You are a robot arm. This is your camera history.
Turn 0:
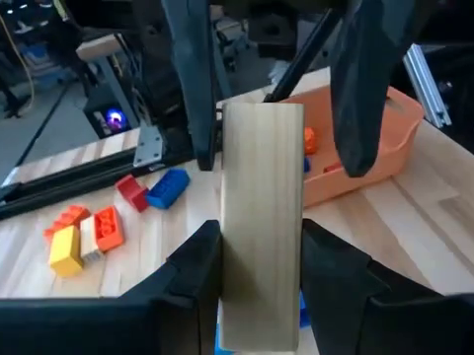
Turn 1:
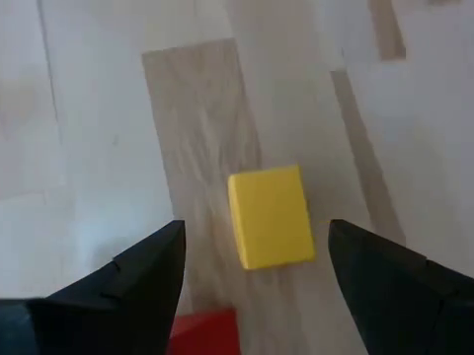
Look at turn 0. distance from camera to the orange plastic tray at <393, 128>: 42.0 centimeters
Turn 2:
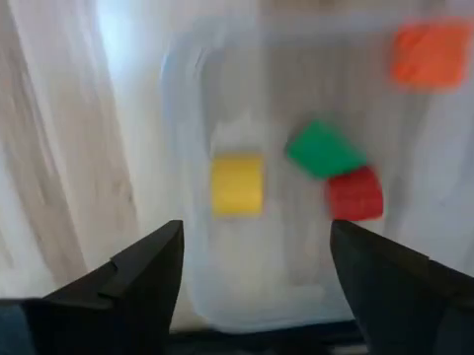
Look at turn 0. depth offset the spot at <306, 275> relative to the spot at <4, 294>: -31.8 centimeters
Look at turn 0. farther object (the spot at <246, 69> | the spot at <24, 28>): The spot at <24, 28>
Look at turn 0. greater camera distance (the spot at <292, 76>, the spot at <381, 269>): The spot at <292, 76>
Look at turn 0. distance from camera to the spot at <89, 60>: 173.3 centimeters
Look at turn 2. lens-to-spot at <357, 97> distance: 20.1 centimeters
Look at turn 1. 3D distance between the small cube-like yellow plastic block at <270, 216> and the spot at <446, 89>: 12.4 centimeters
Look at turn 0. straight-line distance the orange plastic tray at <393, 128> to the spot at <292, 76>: 16.0 centimeters
